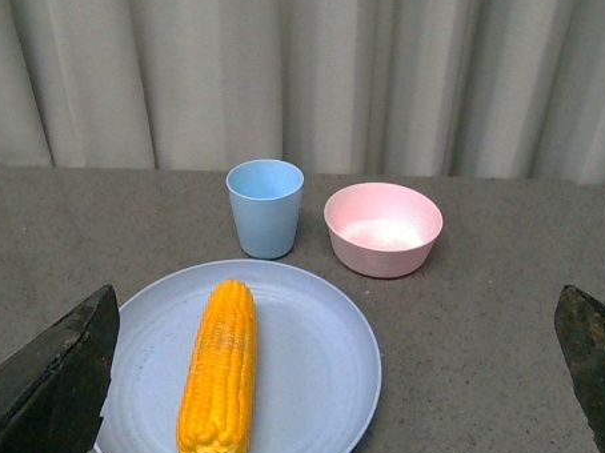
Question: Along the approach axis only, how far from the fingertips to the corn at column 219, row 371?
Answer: It's 17.6 cm.

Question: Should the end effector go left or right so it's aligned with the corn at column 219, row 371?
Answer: I'm going with left.

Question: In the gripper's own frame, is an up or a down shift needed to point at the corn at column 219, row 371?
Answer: Move down.

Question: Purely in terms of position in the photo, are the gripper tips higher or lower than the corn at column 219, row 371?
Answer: The gripper tips are higher in the photo.

